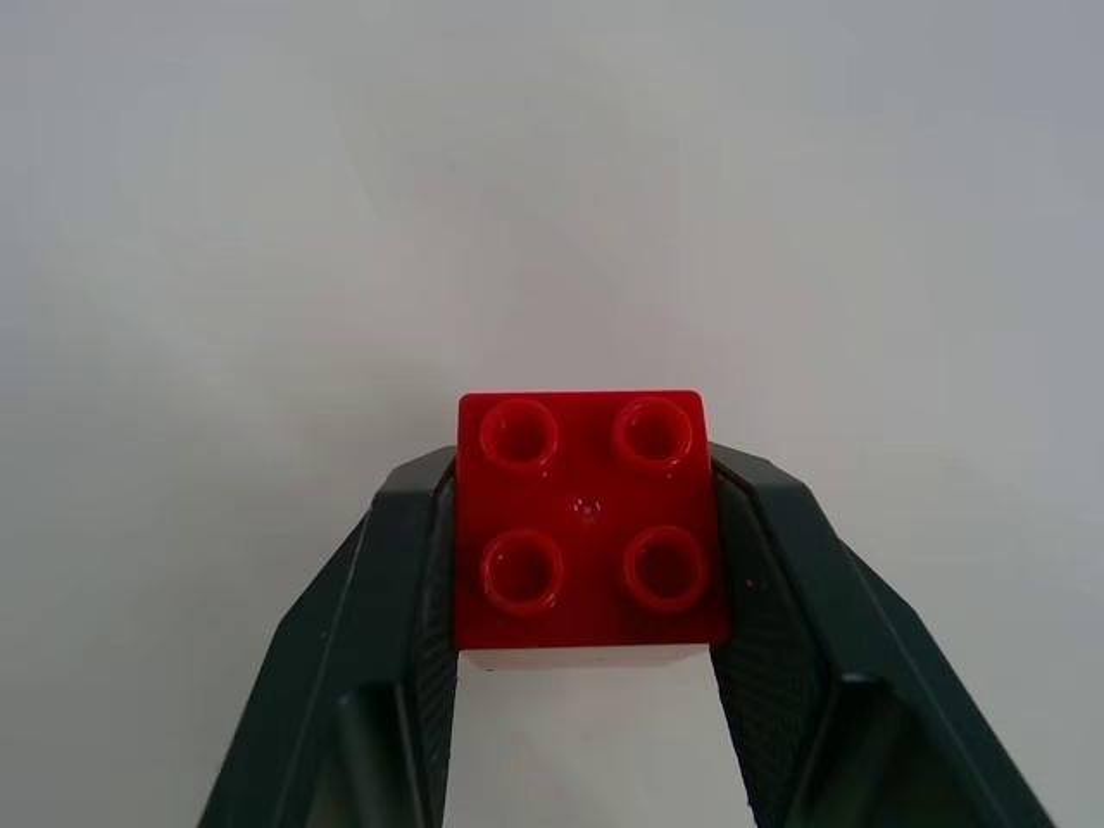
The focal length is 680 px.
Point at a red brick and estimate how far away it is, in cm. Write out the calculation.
Location: (583, 520)
Edges: (456, 521), (716, 518)
Apparent size = √((716 - 456)² + (521 - 518)²) = 260 px
True size ≈ 3.1 cm
Depth = focal length × true size / apparent size = 680 × 3.1 / 260 = 8.1 cm
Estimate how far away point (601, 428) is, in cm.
8.5
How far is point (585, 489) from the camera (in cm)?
8.2
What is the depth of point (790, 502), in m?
0.072
